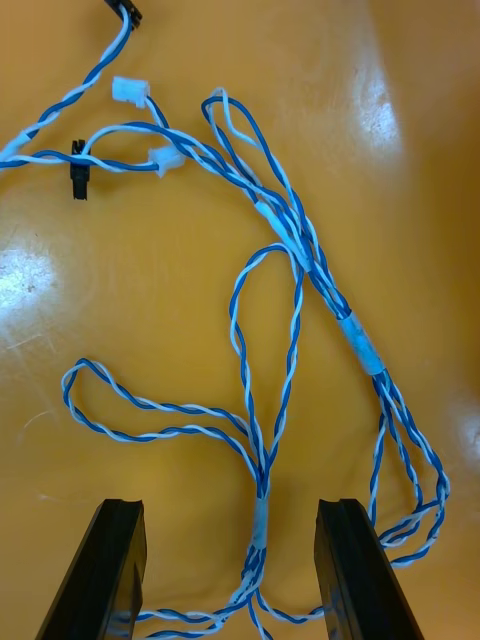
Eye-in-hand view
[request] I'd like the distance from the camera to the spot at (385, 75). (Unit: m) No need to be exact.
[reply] 0.10
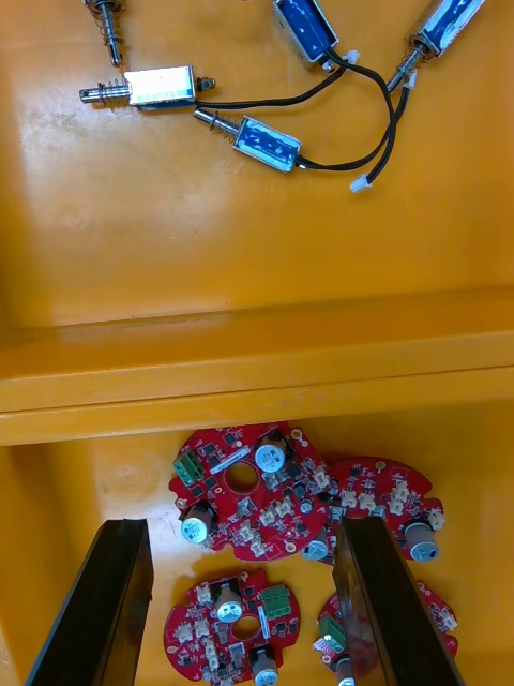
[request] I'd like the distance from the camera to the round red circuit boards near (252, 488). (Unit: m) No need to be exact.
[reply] 0.24
